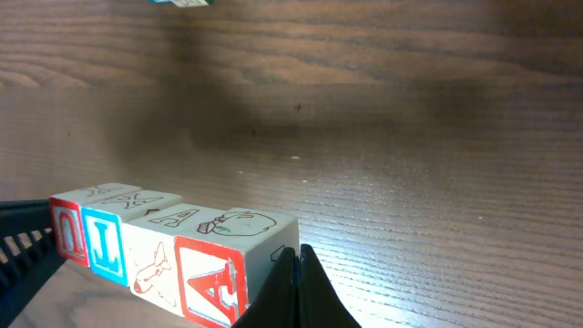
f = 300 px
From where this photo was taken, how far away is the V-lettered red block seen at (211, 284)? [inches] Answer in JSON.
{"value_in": 3.5}

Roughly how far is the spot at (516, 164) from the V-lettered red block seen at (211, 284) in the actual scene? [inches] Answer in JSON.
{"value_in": 6.7}

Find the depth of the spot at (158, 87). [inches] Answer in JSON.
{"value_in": 9.9}

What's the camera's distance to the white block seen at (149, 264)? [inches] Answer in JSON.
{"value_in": 4.1}

